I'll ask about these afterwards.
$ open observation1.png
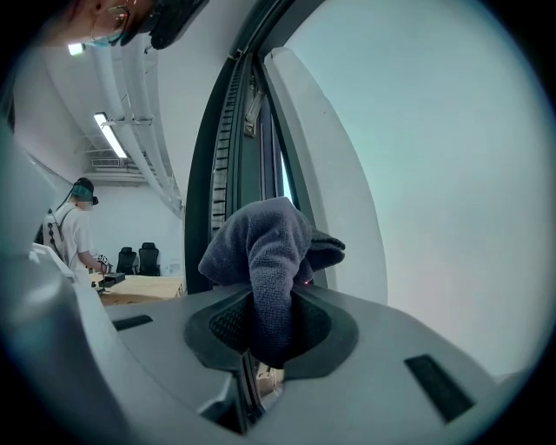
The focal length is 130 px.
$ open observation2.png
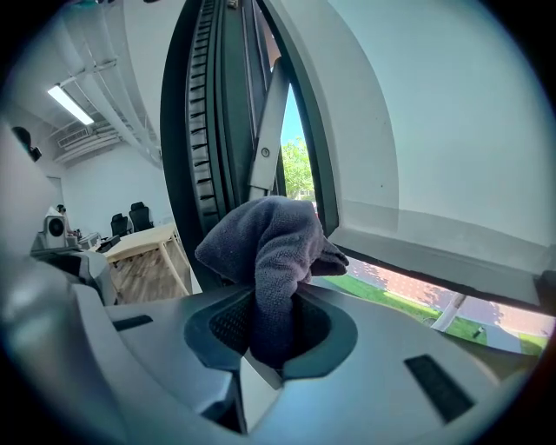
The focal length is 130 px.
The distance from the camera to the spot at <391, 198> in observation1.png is 125mm.
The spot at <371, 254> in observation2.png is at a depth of 148mm.
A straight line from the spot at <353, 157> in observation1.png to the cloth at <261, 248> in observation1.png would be 170mm long.
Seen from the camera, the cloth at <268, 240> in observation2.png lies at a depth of 95mm.
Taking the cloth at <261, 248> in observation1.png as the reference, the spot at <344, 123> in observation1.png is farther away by 62mm.
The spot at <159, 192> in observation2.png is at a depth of 2606mm.
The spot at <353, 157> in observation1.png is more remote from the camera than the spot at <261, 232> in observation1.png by 58mm.
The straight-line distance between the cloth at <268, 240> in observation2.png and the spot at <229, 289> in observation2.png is 44mm.
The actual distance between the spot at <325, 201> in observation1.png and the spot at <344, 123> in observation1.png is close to 123mm.
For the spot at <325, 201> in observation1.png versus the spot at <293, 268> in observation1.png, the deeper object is the spot at <325, 201> in observation1.png.
